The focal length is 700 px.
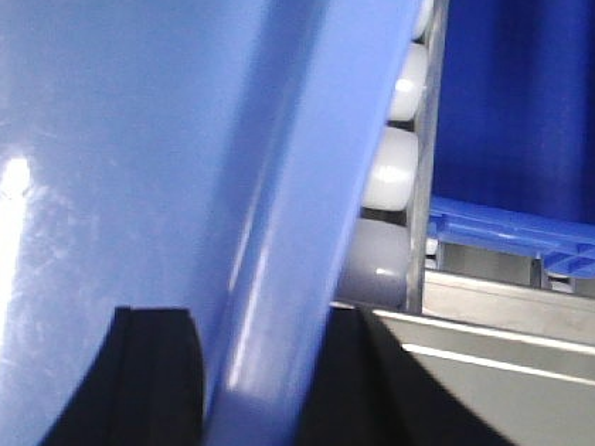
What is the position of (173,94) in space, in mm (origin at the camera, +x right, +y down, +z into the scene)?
(-34, -36, 190)

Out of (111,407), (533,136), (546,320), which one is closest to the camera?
(111,407)

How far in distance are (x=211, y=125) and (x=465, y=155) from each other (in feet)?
2.177

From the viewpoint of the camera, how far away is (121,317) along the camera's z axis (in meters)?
0.105

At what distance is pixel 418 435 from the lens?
0.259 feet

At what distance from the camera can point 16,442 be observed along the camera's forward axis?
181 mm

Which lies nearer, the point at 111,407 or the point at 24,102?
the point at 111,407

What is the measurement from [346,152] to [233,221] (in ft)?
0.255

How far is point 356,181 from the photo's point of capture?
12.0 cm

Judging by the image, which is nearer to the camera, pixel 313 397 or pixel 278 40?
pixel 313 397

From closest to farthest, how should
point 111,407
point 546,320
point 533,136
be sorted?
point 111,407 < point 546,320 < point 533,136

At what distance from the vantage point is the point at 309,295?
0.369ft

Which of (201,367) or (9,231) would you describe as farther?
(9,231)

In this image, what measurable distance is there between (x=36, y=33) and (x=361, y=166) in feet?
0.376

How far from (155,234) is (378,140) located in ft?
0.278

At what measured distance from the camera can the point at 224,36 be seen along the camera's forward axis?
0.197m

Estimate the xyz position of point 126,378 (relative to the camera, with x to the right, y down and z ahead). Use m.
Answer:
(-0.022, 0.020, 0.090)

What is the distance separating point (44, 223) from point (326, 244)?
3.86 inches

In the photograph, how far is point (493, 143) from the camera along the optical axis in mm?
828

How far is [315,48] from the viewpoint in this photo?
12.0 cm

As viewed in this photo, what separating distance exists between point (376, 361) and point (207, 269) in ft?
0.326

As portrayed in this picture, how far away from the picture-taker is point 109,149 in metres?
0.186

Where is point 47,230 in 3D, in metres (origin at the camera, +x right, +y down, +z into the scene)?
(-0.067, 0.002, 0.184)
